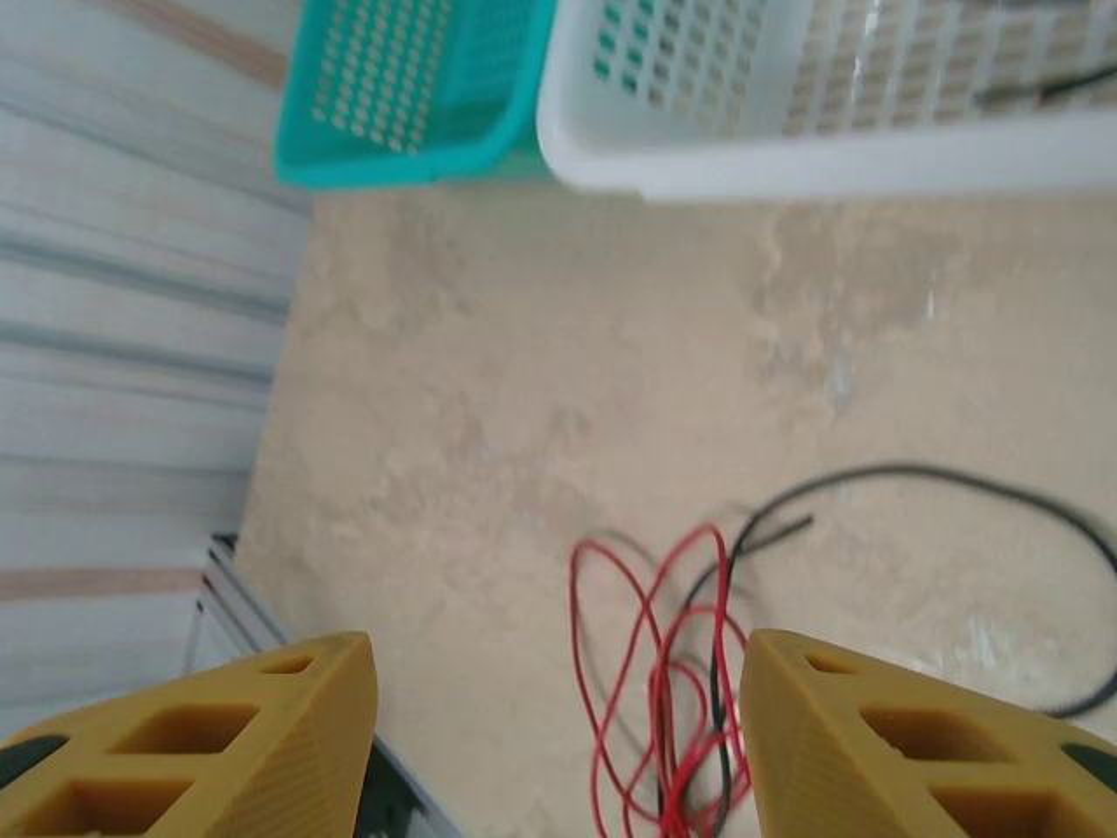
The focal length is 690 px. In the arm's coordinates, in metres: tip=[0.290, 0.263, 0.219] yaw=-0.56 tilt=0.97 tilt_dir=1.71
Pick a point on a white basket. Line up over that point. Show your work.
White basket: pixel (676, 100)
Going straight down, the gripper lands at: (965, 605)
Error right in the picture ≈ -0.071 m
Error up in the picture ≈ 0.205 m
Picture right, in the arm's axes = (cos(yaw), sin(yaw)) = (cos(-0.56), sin(-0.56)) = (0.847, -0.531)
Picture up, in the arm's axes = (-sin(yaw), cos(yaw)) = (0.531, 0.847)
Move = error right × picture right + error up × picture up = -0.071 × (0.847, -0.531) + 0.205 × (0.531, 0.847) = (0.049, 0.211) m
Goal = tip + move = (0.290, 0.263) + (0.049, 0.211) = (0.339, 0.474) m
Distance to move = √(0.049² + 0.211²) = 0.217 m
Lined up before moving (within 0.02 m)? 0.217 ≥ 0.02, so no
